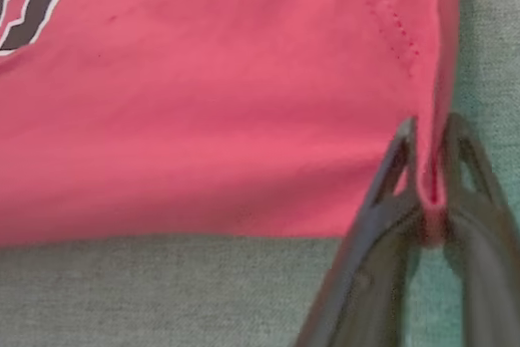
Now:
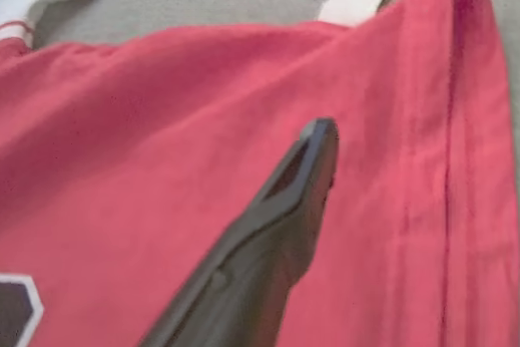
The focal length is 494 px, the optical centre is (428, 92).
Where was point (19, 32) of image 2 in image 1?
out of view
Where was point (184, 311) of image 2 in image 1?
on the gripper
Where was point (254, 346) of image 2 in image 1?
on the gripper
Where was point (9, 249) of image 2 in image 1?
out of view
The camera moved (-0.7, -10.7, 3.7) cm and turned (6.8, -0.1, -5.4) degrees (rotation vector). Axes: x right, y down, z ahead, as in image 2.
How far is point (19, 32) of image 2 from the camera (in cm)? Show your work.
Match in image 1: out of view, so can't triangulate
Depth by eye ≈ 24.9 cm
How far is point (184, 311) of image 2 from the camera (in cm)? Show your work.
Match in image 1: it moves with the camera, so can't triangulate
Depth by eye ≈ 6.5 cm
